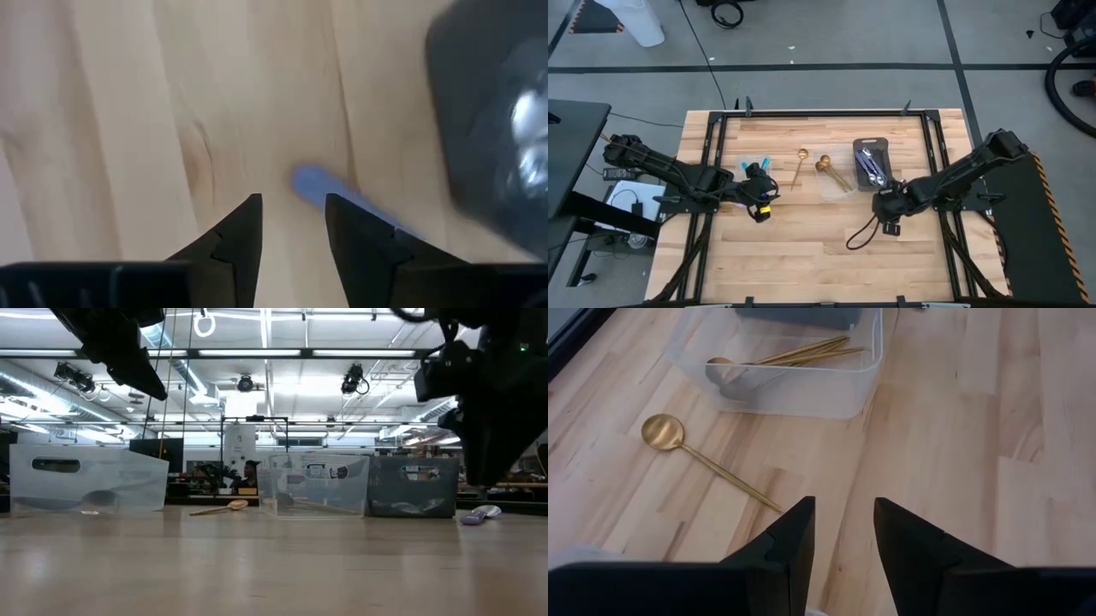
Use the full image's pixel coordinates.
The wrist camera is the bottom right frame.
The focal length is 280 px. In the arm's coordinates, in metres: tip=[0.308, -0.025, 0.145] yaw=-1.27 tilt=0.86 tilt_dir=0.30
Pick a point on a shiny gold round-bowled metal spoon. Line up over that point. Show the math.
Shiny gold round-bowled metal spoon: pixel (703, 458)
Spot straight below the gripper: (835, 570)
Error right in the image ~ -0.134 m
Error up in the image ~ 0.109 m
Image right, in the arm's axes = (cos(yaw), sin(yaw)) = (cos(-1.27), sin(-1.27)) = (0.296, -0.955)
Image up, in the arm's axes = (-sin(yaw), cos(yaw)) = (0.955, 0.296)
Move = error right * image right + error up * image up = -0.134 * (0.296, -0.955) + 0.109 * (0.955, 0.296) = (0.064, 0.160) m
New position = tip + move = (0.308, -0.025) + (0.064, 0.160) = (0.372, 0.135) m
Length of the move = sqrt(0.064**2 + 0.160**2) = 0.172 m
Already lined up (within 0.02 m)? 0.172 >= 0.02, so no
